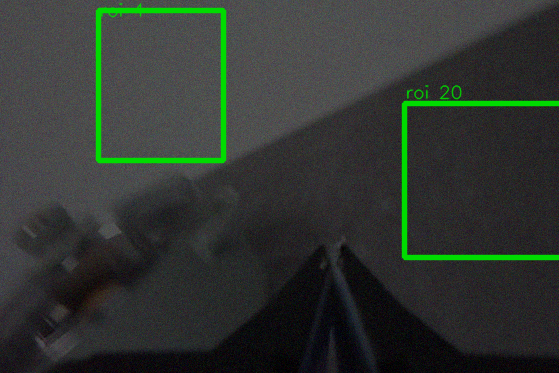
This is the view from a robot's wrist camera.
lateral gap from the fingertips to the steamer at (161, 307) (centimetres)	12.5 left
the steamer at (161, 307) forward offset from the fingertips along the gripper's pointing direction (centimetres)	18.5
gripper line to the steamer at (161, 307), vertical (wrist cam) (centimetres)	15.9 down
